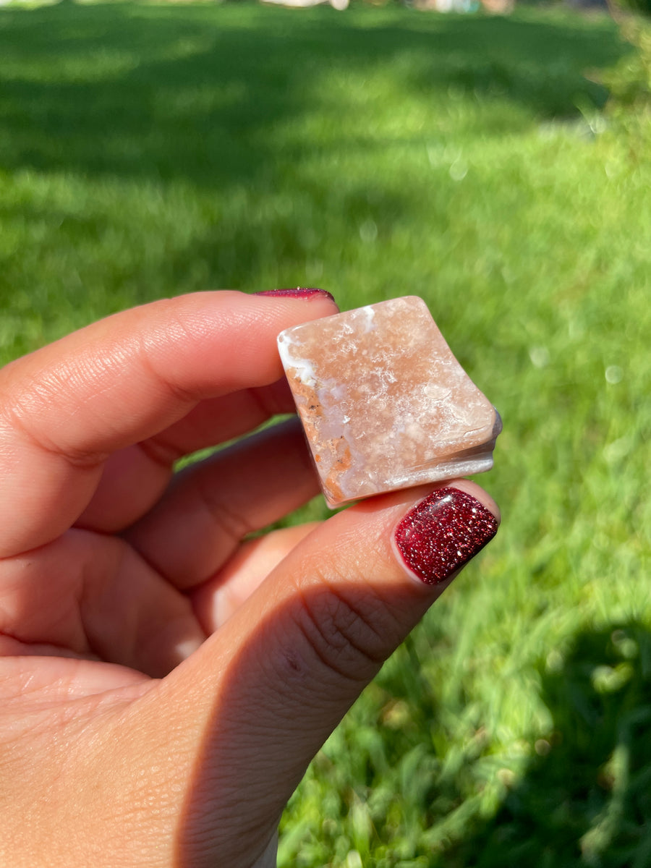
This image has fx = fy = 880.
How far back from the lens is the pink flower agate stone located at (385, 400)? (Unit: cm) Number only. 11.5
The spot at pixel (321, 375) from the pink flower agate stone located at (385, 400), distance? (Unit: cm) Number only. 0.9
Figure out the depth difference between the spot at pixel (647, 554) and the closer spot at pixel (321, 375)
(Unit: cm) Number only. 4.1
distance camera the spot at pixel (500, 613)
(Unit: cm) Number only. 15.0
